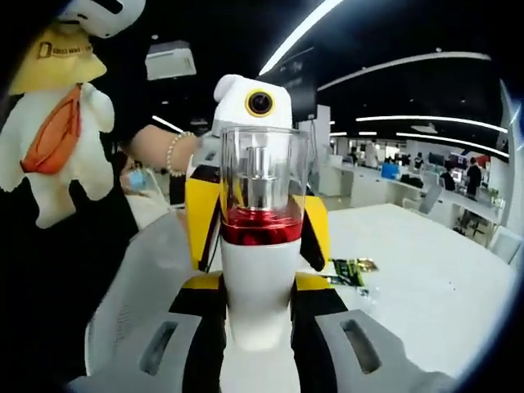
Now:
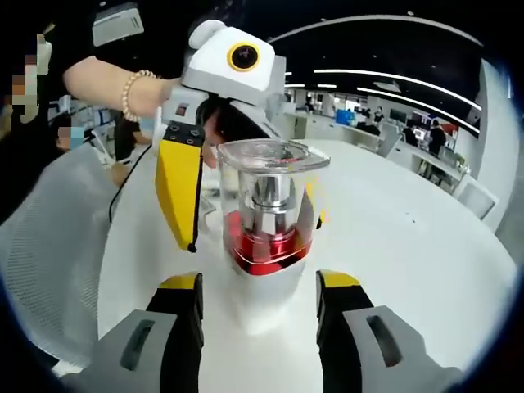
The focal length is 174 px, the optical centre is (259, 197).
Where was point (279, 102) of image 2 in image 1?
[327, 155]
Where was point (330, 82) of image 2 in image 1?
[371, 129]
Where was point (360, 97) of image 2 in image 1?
[399, 142]
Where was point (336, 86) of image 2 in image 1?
[376, 133]
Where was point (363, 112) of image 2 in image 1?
[404, 159]
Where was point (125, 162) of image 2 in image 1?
[179, 207]
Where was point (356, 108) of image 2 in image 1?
[396, 155]
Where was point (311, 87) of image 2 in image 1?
[353, 135]
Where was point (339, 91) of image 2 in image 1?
[379, 137]
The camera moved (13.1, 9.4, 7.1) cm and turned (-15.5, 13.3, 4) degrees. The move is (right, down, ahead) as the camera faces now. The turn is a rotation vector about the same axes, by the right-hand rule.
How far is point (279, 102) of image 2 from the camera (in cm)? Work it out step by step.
In image 1: (327, 155)
Lens distortion: too large to triangulate
Depth ~ 347.4 cm
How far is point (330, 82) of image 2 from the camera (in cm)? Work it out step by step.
In image 1: (371, 129)
Lens distortion: too large to triangulate
Depth ~ 419.9 cm
